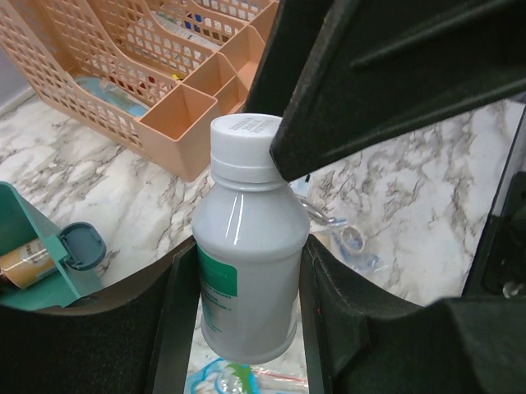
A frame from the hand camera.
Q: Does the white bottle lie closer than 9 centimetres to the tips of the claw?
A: Yes.
